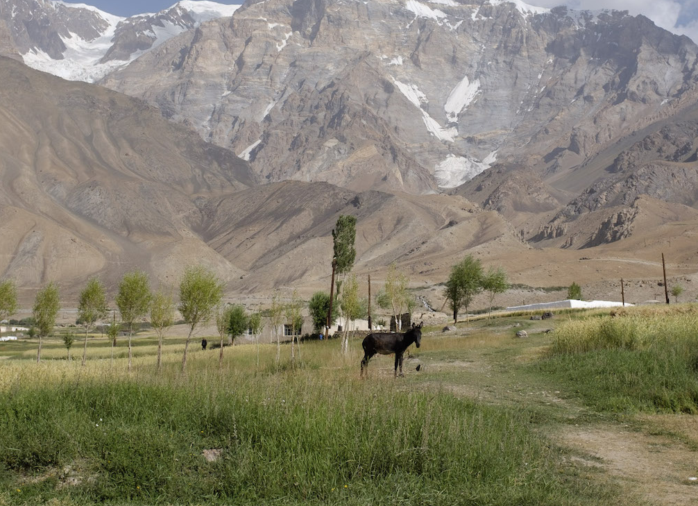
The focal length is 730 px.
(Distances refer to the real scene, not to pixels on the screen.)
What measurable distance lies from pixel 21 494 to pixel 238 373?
7.03 metres

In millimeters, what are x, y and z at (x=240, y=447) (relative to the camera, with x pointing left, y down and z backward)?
(1532, 2744, -10537)

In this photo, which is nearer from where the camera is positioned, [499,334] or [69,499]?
[69,499]

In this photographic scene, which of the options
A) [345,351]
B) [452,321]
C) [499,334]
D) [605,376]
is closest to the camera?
[605,376]

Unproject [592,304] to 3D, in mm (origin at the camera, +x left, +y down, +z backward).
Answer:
(-20536, 4327, -61356)

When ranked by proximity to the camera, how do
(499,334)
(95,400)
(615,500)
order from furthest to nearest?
(499,334)
(95,400)
(615,500)

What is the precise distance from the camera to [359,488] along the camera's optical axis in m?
9.42

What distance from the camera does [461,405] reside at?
536 inches

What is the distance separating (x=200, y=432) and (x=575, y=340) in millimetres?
17864

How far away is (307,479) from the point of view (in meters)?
9.59

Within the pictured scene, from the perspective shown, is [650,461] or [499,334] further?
[499,334]

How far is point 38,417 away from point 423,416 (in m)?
6.04

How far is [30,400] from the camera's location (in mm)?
12622

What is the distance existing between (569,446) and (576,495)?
10.8 ft

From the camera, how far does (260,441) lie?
10.7 meters

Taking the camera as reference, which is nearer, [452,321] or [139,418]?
[139,418]

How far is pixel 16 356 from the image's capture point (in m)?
58.5

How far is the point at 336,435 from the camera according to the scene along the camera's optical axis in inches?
411

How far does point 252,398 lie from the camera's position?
1221 centimetres

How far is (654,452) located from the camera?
12.2 m

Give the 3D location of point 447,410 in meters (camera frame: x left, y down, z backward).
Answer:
(-1.63, 2.61, -12.23)

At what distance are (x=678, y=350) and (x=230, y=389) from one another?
13661mm

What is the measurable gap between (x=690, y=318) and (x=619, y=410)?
13.5 metres
